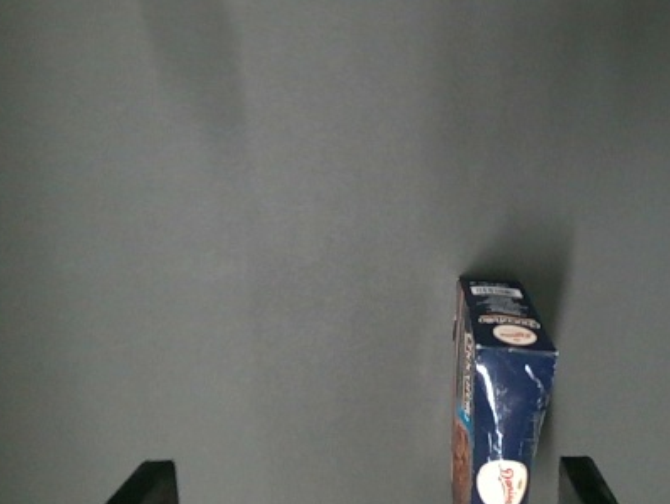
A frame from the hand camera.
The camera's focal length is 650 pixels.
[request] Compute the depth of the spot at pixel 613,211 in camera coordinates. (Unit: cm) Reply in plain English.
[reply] The depth of the spot at pixel 613,211 is 42.8 cm.
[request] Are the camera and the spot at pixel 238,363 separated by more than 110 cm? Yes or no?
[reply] No.
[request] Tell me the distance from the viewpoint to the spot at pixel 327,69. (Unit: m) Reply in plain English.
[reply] From the lens, the spot at pixel 327,69 is about 0.437 m away.
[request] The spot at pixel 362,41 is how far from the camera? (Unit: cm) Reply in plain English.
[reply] The estimated depth of the spot at pixel 362,41 from the camera is 43.0 cm.
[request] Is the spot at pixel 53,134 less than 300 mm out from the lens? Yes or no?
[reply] No.
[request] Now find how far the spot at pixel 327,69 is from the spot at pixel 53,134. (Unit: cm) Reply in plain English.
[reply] The spot at pixel 53,134 and the spot at pixel 327,69 sit about 19.7 cm from each other.
